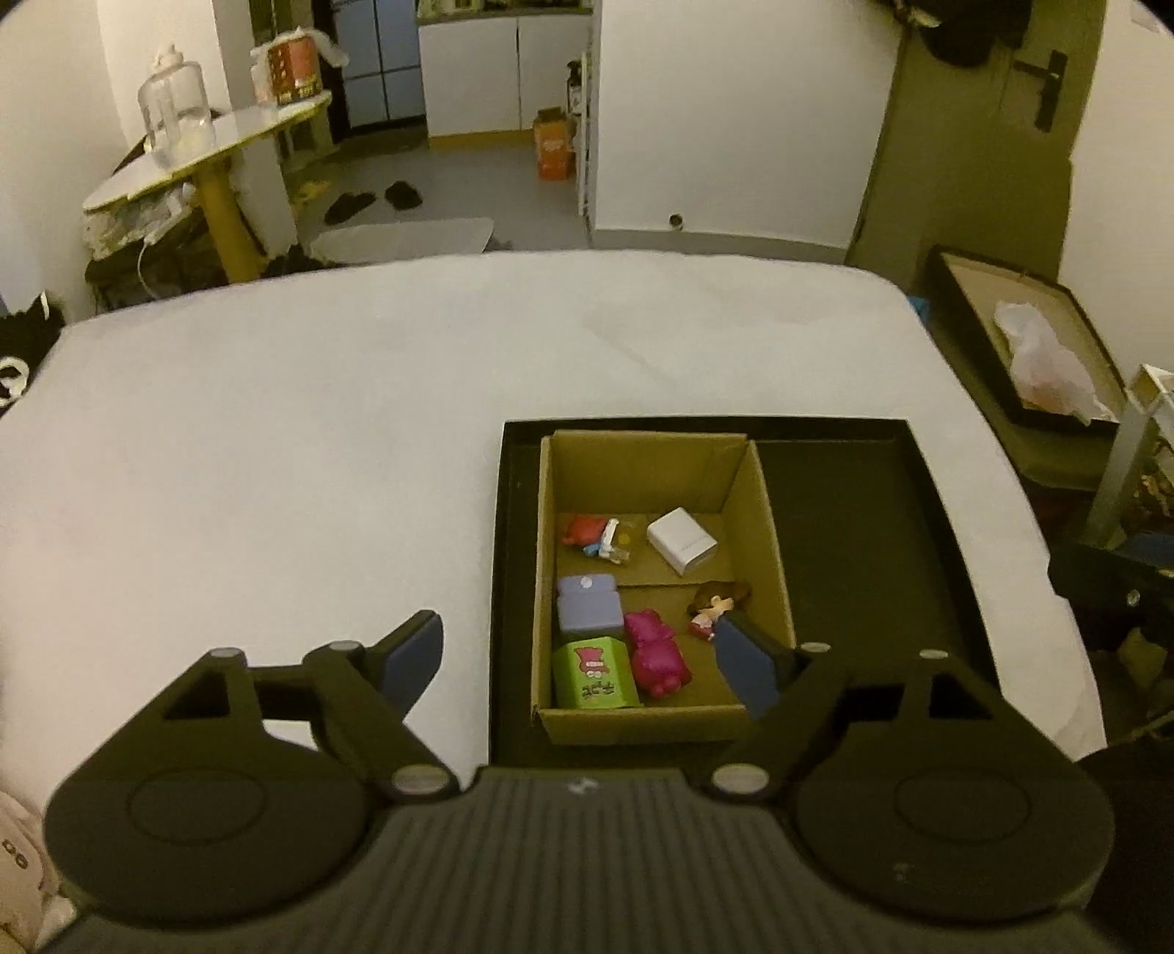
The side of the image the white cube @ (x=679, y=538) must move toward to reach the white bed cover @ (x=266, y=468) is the left.
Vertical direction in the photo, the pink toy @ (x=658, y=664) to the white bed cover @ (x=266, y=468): up.
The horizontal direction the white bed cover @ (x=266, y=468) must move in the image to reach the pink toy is right.
